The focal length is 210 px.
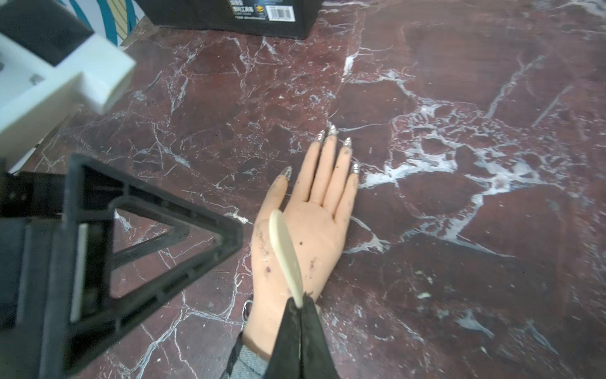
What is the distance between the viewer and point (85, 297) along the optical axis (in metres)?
0.07

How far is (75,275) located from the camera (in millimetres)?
67

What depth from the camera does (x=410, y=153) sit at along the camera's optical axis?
0.24 m

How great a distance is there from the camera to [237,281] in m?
0.23

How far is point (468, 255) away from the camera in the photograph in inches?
7.64

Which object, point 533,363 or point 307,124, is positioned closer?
point 533,363

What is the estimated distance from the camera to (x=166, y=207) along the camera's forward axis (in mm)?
95

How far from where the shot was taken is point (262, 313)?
0.17 m

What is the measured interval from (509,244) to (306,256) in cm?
18.3

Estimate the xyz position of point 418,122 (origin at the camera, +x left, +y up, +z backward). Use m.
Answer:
(-0.141, 0.069, -0.248)

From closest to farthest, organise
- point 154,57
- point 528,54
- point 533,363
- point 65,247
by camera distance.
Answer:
point 65,247 → point 533,363 → point 528,54 → point 154,57

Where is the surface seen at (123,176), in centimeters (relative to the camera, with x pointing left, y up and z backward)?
(6.5, 0.3, -8.0)

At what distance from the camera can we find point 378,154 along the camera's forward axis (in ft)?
0.80

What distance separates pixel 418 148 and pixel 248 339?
0.793 ft

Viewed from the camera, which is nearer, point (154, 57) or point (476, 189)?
point (476, 189)

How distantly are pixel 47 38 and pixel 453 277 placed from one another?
1.009ft

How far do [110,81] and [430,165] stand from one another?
0.890ft

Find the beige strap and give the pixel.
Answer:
(285, 248)
